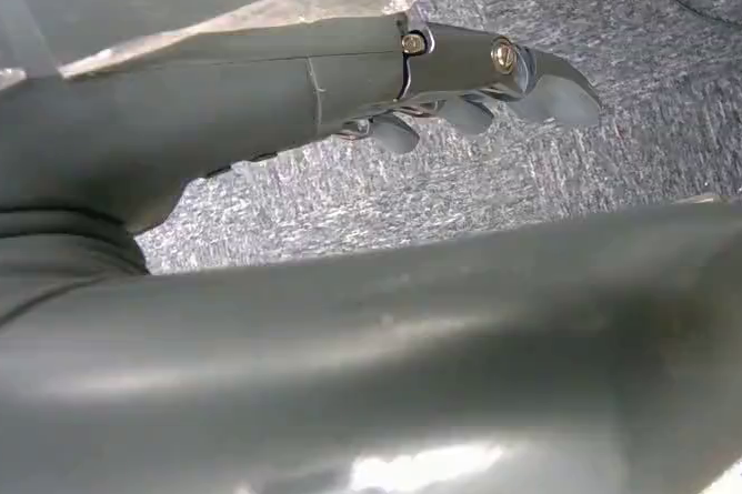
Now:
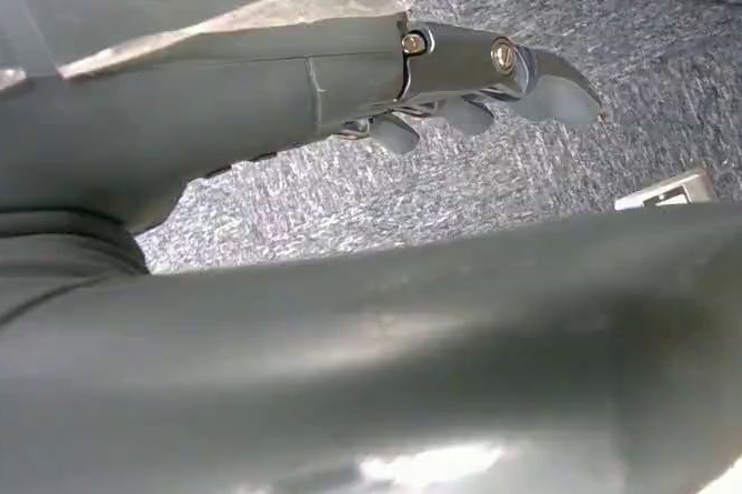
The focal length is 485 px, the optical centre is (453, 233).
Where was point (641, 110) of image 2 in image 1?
[660, 129]
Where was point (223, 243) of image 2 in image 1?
[230, 224]
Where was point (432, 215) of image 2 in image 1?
[441, 216]
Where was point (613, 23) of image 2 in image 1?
[639, 38]
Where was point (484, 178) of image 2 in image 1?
[496, 183]
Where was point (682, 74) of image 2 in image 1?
[705, 97]
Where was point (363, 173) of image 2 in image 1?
[375, 167]
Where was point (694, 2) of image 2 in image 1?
[724, 24]
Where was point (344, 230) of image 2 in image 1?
[352, 222]
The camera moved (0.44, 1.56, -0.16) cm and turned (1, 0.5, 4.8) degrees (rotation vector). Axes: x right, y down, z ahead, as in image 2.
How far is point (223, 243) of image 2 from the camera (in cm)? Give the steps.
Match in image 1: (230, 224)
Lens distortion: small
Without the rotation = (230, 224) rotated by (-1, -0.5, -4.8) degrees = (225, 251)
Disparity in y = 251 - 243 = 8 px, too small to triangulate
Depth by eye: about 90.0 cm
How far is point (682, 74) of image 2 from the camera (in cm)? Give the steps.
Match in image 1: (705, 97)
Lens distortion: small
Without the rotation = (705, 97) rotated by (-1, -0.5, -4.8) degrees = (687, 86)
Disparity in y = 86 - 74 = 12 px
Pixels from centre = 86 - 233 = -147 px
Depth = (focal length * move down - pixels from centre * move ahead) / disparity = (485 * 1.56 - (-147) * (-0.16)) / 12 = (756.6 - 23.52) / 12 = 733.08 / 12 = 61.1 cm
